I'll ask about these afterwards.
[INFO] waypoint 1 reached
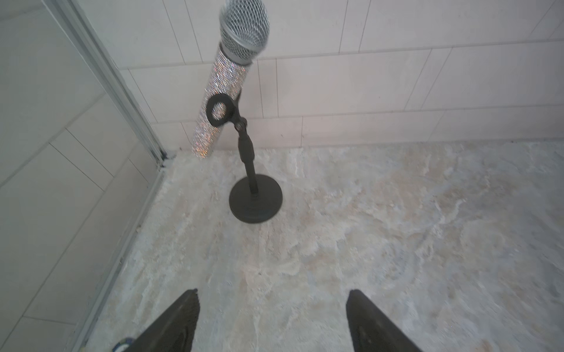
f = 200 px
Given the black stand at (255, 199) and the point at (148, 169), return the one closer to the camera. black stand at (255, 199)
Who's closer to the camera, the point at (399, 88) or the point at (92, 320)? point at (92, 320)
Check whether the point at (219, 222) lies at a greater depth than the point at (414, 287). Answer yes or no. Yes.
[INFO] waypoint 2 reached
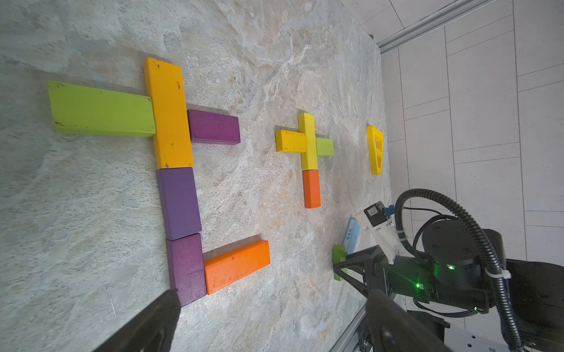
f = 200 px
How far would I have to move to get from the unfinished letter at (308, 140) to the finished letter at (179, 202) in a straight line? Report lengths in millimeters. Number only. 224
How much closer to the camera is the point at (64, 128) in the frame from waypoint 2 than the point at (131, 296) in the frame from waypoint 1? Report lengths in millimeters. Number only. 188
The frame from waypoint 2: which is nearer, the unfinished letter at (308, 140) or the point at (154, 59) point at (154, 59)
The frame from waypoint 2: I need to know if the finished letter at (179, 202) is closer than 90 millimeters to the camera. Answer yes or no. No.
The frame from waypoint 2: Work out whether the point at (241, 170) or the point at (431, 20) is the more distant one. point at (431, 20)
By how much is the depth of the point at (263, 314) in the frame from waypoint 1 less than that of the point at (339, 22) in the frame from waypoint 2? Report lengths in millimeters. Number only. 173
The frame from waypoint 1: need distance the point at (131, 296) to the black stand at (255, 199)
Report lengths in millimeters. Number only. 252
